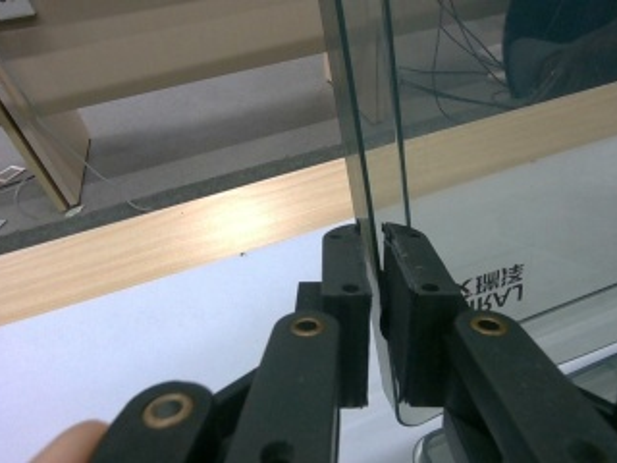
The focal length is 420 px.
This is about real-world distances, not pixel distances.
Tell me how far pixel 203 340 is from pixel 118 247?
0.132 meters

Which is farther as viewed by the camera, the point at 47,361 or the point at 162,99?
the point at 162,99

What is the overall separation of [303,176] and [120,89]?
1266mm

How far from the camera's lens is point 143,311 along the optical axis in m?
0.225

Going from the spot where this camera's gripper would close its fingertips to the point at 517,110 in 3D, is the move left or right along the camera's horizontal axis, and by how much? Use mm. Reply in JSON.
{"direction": "right", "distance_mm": 42}

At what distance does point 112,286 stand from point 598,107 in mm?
270

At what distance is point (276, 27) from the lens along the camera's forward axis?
55.45 inches

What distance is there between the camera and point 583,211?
148mm

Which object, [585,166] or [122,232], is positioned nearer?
[585,166]

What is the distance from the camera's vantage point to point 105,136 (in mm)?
1965

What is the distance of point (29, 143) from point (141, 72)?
0.411 metres

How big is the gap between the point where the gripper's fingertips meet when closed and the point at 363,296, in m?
0.036

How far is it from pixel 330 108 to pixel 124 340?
1.813 m

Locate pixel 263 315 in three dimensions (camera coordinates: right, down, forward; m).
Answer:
(-0.022, 0.042, 0.213)

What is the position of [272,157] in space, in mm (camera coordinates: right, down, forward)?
(-135, -288, 1639)

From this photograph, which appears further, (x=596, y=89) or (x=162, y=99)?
(x=162, y=99)

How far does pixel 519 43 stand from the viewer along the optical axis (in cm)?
10.3

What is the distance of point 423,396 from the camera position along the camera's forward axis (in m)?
0.079

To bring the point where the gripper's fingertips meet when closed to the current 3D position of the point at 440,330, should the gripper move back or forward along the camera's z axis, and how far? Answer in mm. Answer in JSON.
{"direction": "back", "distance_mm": 37}

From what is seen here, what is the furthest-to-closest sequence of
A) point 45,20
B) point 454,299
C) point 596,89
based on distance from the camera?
point 45,20 > point 596,89 > point 454,299

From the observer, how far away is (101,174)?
168.6cm

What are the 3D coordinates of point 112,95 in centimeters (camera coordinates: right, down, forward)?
(-62.5, -43.7, 138.4)

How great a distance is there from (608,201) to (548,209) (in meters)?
0.032

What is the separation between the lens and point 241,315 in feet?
0.703

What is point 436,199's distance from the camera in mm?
121

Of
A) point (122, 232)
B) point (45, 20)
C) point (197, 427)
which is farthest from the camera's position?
point (45, 20)

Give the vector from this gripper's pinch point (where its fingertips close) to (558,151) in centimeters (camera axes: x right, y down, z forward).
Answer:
(6.3, -3.3, 1.6)
